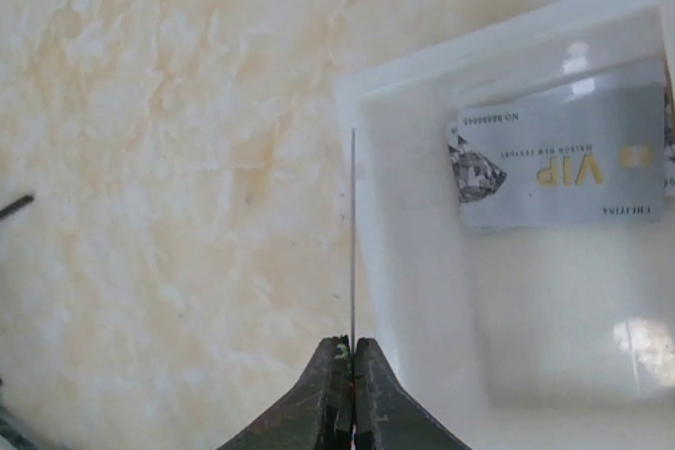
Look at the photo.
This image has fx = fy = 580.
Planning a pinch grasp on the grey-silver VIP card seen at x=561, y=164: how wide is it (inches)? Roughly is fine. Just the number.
2
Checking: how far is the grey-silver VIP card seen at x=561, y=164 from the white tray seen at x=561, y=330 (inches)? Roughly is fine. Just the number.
3
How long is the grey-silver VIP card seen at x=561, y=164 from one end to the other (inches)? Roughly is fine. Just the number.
3
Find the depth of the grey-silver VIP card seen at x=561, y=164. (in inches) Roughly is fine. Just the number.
10
